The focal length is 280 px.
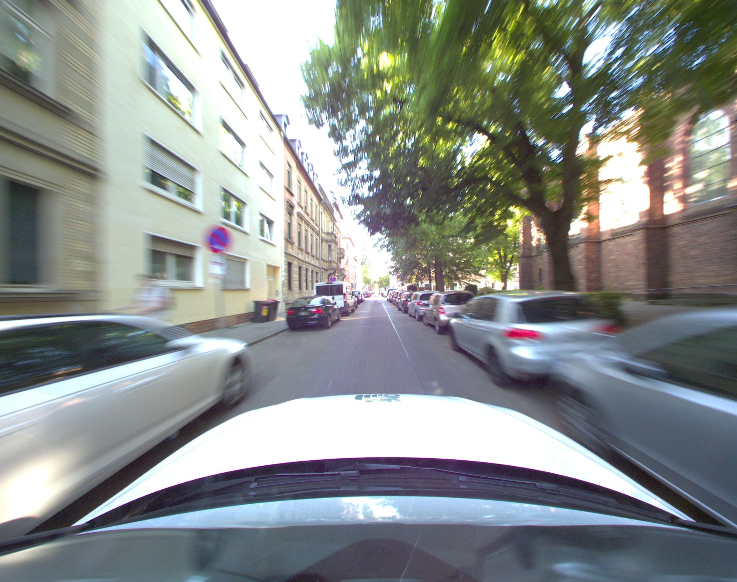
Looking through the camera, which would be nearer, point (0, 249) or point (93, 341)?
point (93, 341)

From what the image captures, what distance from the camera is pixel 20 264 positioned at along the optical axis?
16.3ft

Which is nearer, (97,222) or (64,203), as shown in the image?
(64,203)

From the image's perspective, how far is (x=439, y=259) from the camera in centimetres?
2794

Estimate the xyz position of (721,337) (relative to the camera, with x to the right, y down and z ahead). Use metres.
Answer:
(2.01, 0.28, 1.60)

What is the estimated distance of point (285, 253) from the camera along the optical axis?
62.1 feet

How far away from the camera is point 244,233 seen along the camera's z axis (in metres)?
13.2

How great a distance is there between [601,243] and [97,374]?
2891 cm

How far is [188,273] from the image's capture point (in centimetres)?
966

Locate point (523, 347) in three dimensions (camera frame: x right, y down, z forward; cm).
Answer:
(217, 83, 400)

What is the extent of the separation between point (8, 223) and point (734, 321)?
29.9 ft

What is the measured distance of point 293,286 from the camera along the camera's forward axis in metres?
20.7

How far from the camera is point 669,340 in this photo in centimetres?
189

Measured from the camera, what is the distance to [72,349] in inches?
79.5

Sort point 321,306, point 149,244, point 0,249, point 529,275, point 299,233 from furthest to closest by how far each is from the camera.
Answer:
point 529,275, point 299,233, point 321,306, point 149,244, point 0,249

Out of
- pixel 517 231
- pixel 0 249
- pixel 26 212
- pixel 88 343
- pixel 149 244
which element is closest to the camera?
pixel 88 343

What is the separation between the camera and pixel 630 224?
778 inches

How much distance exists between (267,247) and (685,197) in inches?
972

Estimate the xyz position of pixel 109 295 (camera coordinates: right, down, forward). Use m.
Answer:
(-6.15, 0.14, 6.43)

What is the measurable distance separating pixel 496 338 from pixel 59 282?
8.27 m

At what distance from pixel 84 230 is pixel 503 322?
8.54 meters

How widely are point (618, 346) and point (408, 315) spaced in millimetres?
14290

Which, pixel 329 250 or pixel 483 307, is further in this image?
pixel 329 250
